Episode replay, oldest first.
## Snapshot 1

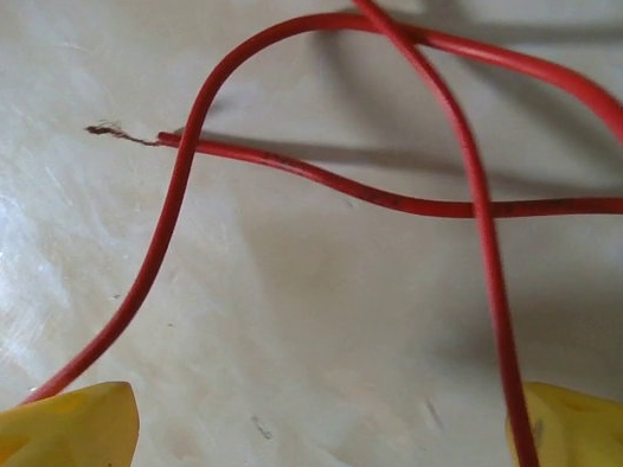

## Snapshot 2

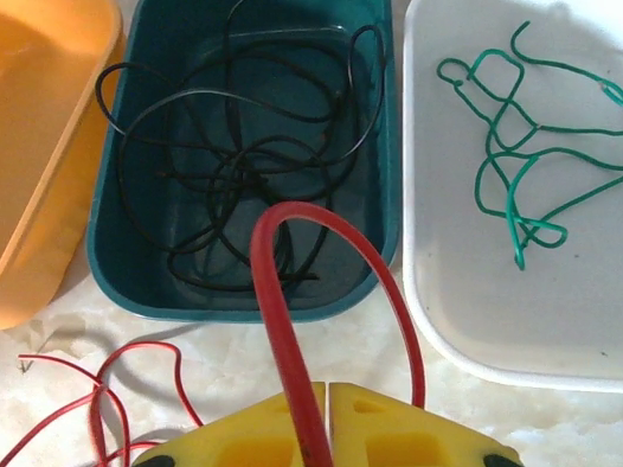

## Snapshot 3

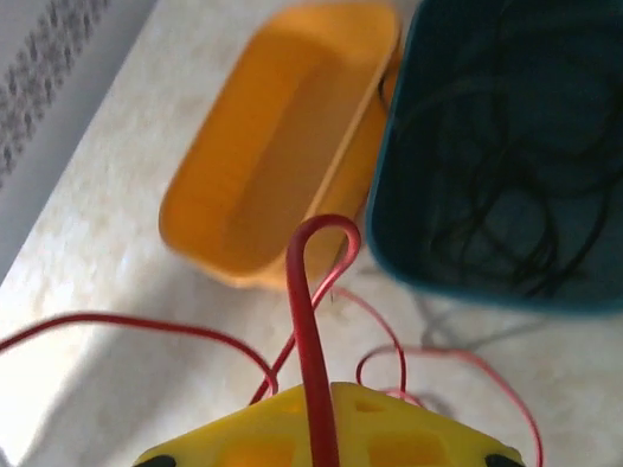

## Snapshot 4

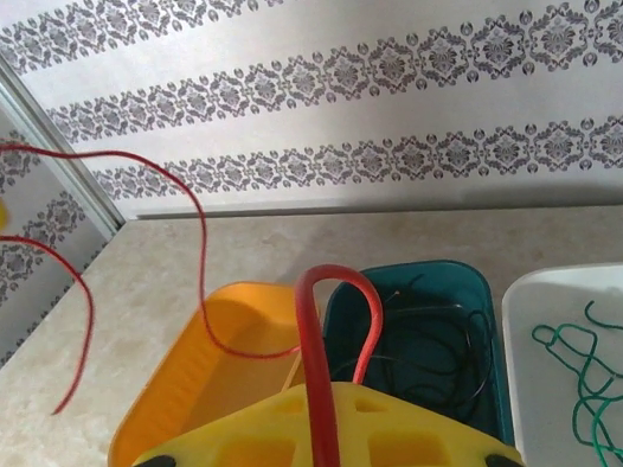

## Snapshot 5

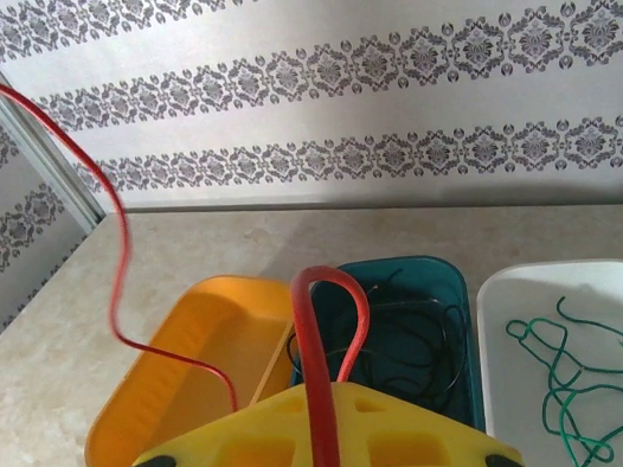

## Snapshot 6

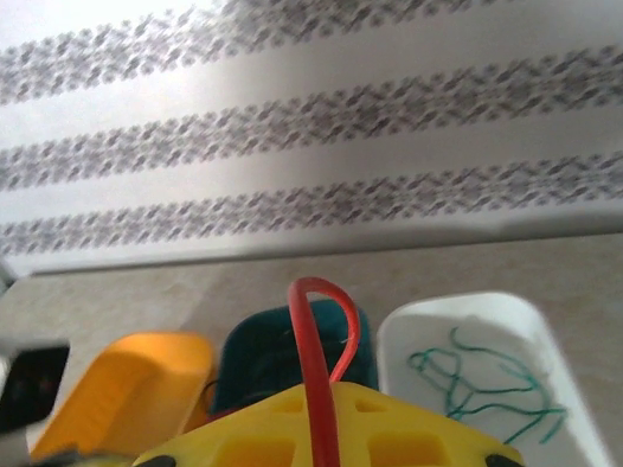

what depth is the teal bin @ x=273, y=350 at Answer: around 563 mm
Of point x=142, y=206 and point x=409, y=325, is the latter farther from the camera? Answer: no
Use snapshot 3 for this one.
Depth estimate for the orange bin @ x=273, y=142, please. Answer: around 451 mm
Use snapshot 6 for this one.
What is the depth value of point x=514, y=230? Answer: around 649 mm
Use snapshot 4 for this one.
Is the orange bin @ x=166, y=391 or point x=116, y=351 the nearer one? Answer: the orange bin @ x=166, y=391
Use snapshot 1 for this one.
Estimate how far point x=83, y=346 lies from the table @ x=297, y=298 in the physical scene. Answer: around 63 mm
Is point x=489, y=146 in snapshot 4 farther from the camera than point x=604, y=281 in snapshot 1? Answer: yes
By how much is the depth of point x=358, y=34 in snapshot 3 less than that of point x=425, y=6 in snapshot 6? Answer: 97 mm
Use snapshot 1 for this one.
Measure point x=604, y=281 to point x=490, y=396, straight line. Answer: around 34 mm
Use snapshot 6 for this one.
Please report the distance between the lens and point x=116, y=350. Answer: around 570 mm
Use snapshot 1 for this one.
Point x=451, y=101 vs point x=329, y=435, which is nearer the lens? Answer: point x=451, y=101
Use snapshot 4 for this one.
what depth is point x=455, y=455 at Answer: around 64 mm
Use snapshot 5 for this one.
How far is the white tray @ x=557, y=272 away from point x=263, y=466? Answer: around 441 mm
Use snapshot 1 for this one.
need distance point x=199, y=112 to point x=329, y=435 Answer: around 82 mm
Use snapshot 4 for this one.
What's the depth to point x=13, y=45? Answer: around 726 mm
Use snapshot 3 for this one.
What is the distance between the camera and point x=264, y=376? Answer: around 359 mm
